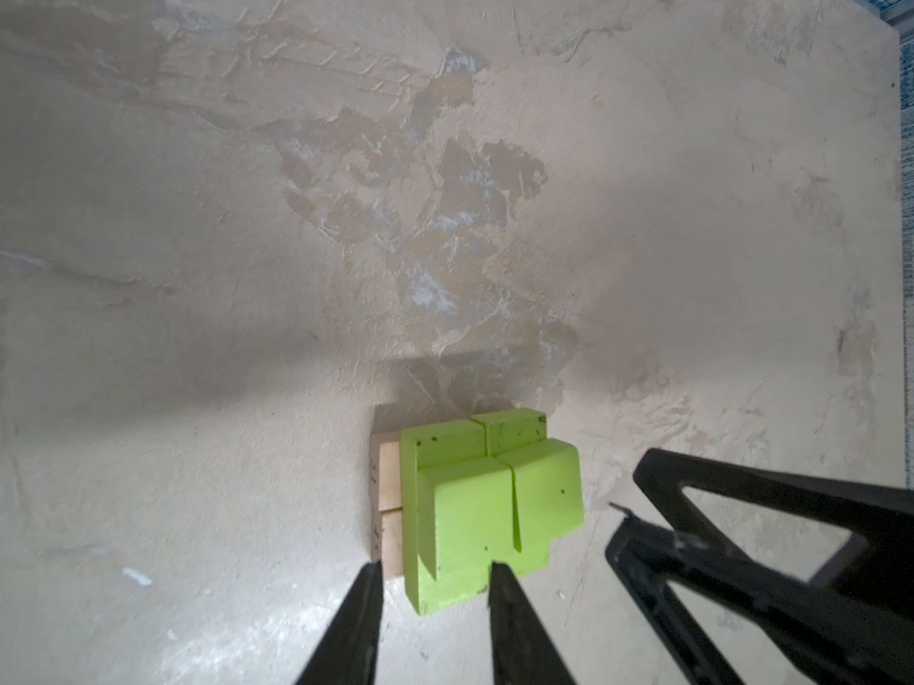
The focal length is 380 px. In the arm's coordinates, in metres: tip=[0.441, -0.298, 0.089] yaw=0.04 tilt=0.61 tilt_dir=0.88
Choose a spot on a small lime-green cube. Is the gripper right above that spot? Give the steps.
Small lime-green cube: pixel (464, 493)
Where the gripper would land: (363, 463)
Gap right in the image ~ 0.024 m
Gap up in the image ~ -0.001 m
Image right, in the arm's axes = (cos(yaw), sin(yaw)) = (cos(0.04), sin(0.04)) = (0.999, 0.040)
Image up, in the arm's axes = (-sin(yaw), cos(yaw)) = (-0.040, 0.999)
Move = gap right * image right + gap up * image up = 0.024 * (0.999, 0.040) + (-0.001) * (-0.040, 0.999) = (0.024, 0.000) m
New position = tip + move = (0.441, -0.298) + (0.024, 0.000) = (0.465, -0.298) m
Distance to move = sqrt(0.024**2 + 0.000**2) = 0.024 m
Lined up (within 0.02 m)? 0.024 >= 0.02, so no
